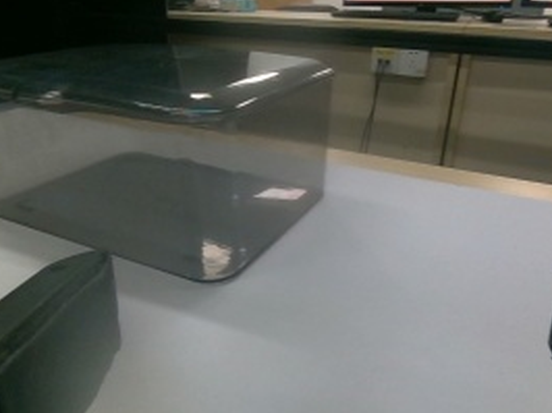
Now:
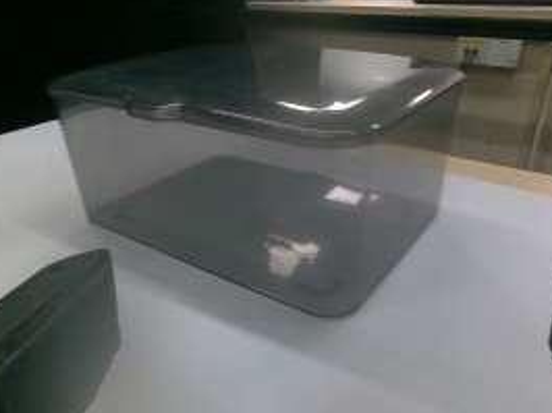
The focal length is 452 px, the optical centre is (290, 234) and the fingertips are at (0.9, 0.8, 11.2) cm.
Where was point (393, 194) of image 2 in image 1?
[276, 176]
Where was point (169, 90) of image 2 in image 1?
[54, 80]
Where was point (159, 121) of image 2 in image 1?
[46, 108]
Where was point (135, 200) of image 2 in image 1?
[36, 193]
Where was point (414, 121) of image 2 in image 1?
[286, 107]
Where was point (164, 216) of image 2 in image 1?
[61, 203]
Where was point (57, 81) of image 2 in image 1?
out of view
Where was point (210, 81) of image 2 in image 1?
[96, 72]
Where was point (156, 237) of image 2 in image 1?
[55, 224]
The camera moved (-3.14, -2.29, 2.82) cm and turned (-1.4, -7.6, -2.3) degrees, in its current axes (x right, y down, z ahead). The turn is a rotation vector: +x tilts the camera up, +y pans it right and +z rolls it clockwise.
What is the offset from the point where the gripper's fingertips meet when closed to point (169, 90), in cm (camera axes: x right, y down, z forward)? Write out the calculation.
Same point in image 1: (54, 80)
Lens distortion: small
With the camera's turn undone = (54, 80) rotated by (1.4, 7.6, 2.3) degrees = (130, 69)
Shift in x = 130 - 169 = -39 px
Pixels from centre = 130 - 290 = -160 px
Depth = (focal length * move right - pixels from centre * move ahead) / shift = (452 * (-3.14) - (-160) * 2.82) / (-39) = (-1419.28 - (-451.2)) / (-39) = -968.08 / (-39) = 24.8 cm
Right of the camera = (x - centre x) * depth / focal length = (169 - 290) * 24.8 / 452 = -6.6 cm
Down from the camera = (y - centre y) * depth / focal length = (90 - 234) * 24.8 / 452 = -7.9 cm
Offset = (right, down, depth) - fingertips = (-6.6, -7.9, 24.8) - (0.9, 0.8, 11.2) = (-7.5, -8.7, 13.6) cm
Would closing now pinch that exact spot? no
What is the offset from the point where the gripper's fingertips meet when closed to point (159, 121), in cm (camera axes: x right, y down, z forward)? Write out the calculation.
Same point in image 1: (46, 108)
Lens distortion: small
With the camera's turn undone = (46, 108) rotated by (1.4, 7.6, 2.3) degrees = (122, 96)
Shift in x = 122 - 159 = -37 px
Pixels from centre = 122 - 290 = -168 px
Depth = (focal length * move right - pixels from centre * move ahead) / shift = (452 * (-3.14) - (-168) * 2.82) / (-37) = (-1419.28 - (-473.76)) / (-37) = -945.52 / (-37) = 25.6 cm
Right of the camera = (x - centre x) * depth / focal length = (159 - 290) * 25.6 / 452 = -7.4 cm
Down from the camera = (y - centre y) * depth / focal length = (121 - 234) * 25.6 / 452 = -6.4 cm
Offset = (right, down, depth) - fingertips = (-7.4, -6.4, 25.6) - (0.9, 0.8, 11.2) = (-8.3, -7.2, 14.4) cm
Would closing now pinch that exact spot? no
